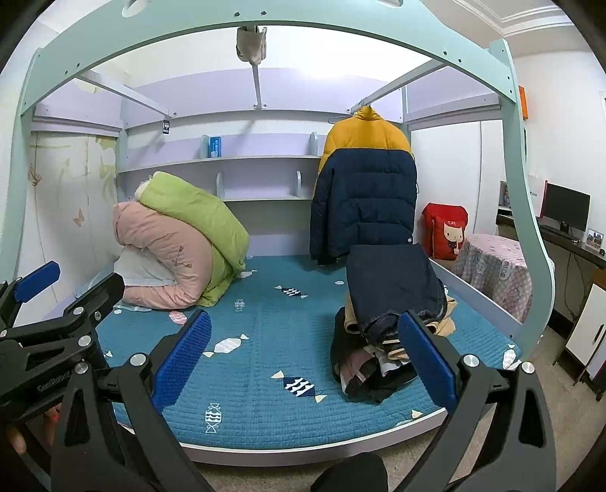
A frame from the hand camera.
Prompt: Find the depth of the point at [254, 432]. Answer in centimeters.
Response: 39.9 cm

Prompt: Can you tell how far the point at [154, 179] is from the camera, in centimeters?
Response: 87.6 cm

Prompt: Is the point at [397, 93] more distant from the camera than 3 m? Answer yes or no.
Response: no

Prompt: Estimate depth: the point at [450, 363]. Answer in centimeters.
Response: 6.9 cm

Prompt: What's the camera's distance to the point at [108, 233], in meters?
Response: 1.061 m

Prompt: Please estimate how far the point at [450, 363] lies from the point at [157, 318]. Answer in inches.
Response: 38.7 in

